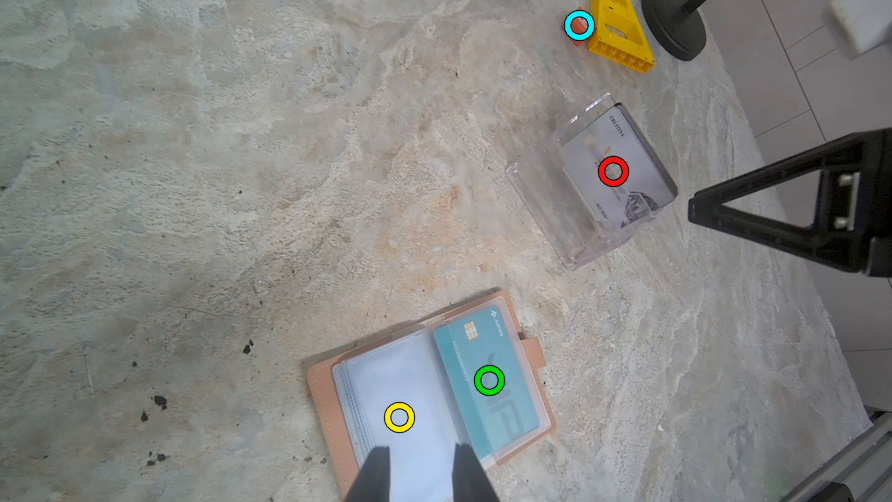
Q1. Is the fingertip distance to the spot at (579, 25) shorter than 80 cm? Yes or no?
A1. yes

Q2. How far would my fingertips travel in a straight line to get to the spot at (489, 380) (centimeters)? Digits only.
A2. 14.5

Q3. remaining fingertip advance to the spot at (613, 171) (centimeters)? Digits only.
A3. 22.5

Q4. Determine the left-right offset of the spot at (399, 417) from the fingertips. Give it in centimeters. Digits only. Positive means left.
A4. 1.4

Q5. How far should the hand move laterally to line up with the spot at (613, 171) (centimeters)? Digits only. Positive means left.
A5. -16.0

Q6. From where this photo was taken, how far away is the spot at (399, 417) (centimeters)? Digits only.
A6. 20.1

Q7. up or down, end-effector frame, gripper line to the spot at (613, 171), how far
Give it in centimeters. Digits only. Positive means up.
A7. 2.5

